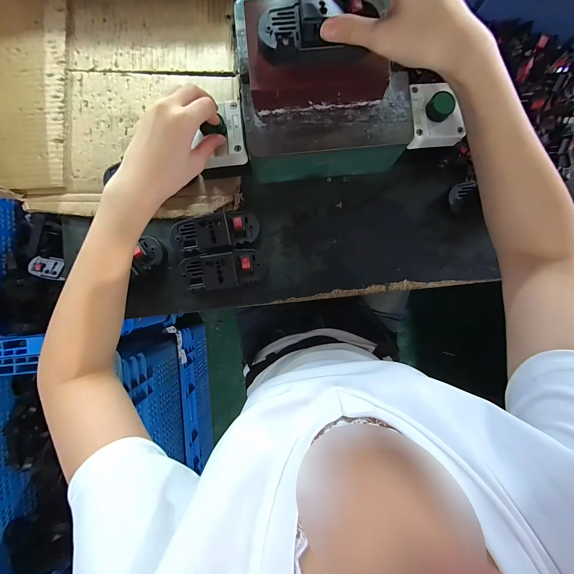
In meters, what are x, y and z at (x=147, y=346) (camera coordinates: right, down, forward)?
(-0.407, 0.175, 0.752)

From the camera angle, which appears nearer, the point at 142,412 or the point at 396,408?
the point at 396,408

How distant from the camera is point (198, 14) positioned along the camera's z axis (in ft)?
1.17

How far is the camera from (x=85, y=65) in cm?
34.9

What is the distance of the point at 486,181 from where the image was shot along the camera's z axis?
0.25 metres

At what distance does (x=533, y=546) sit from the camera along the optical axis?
0.14 meters

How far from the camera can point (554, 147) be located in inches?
13.34

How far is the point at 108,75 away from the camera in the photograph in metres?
0.35

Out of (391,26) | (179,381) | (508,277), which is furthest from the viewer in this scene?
(179,381)

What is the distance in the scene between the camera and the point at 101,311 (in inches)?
10.22

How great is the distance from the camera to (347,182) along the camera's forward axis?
0.36 metres

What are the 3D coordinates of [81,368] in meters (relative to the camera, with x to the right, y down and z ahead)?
(-0.204, 0.080, 0.255)

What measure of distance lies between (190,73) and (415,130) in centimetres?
31.1

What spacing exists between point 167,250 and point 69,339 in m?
0.15

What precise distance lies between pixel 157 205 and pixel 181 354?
0.62 meters

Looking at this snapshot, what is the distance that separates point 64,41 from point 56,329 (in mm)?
387

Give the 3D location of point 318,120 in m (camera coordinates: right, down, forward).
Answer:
(0.036, -0.191, 0.295)

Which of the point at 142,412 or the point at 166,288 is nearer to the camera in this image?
the point at 166,288

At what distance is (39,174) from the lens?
0.34 metres

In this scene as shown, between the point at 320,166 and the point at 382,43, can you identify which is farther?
the point at 320,166

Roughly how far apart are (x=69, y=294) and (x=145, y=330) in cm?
55.6

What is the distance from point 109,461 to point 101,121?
0.40 m

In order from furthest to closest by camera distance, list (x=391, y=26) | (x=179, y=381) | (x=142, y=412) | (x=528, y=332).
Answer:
(x=179, y=381) > (x=142, y=412) > (x=528, y=332) > (x=391, y=26)
